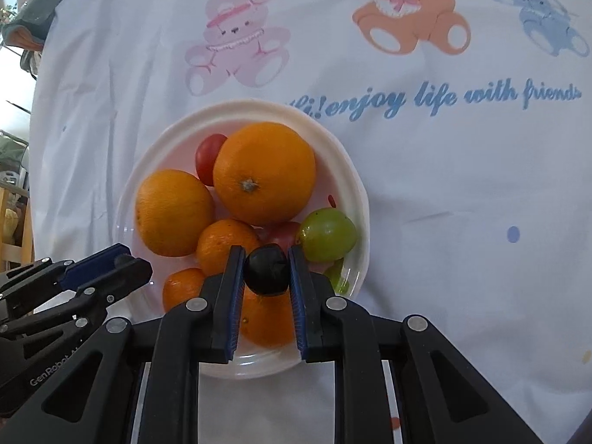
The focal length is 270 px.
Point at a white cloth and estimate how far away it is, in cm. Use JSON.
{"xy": [444, 168], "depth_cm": 13.8}
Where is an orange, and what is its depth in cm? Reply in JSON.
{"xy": [263, 174], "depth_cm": 13.9}
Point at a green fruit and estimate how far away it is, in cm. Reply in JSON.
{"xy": [326, 235], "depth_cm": 13.0}
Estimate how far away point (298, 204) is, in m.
0.149
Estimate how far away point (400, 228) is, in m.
0.142
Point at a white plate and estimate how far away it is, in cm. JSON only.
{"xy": [338, 180], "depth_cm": 15.5}
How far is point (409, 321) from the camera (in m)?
0.064
